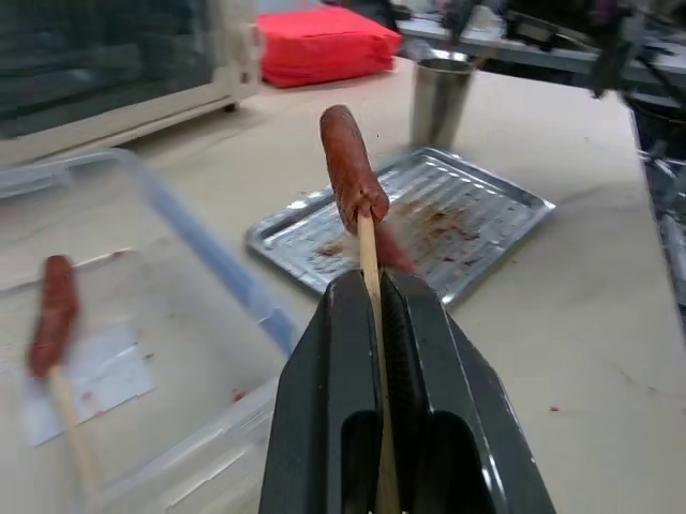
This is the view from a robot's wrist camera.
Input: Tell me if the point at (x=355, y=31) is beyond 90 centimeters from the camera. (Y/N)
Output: N
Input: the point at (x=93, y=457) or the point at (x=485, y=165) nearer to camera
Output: The point at (x=93, y=457)
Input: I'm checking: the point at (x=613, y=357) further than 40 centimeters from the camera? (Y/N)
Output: N
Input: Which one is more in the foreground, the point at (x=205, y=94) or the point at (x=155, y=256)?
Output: The point at (x=155, y=256)
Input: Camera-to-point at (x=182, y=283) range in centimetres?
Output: Approx. 26.0 centimeters
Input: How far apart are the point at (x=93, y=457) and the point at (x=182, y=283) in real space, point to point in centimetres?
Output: Approx. 11.1 centimeters
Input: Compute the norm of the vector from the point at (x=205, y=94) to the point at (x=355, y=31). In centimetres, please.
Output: Approx. 30.6 centimeters
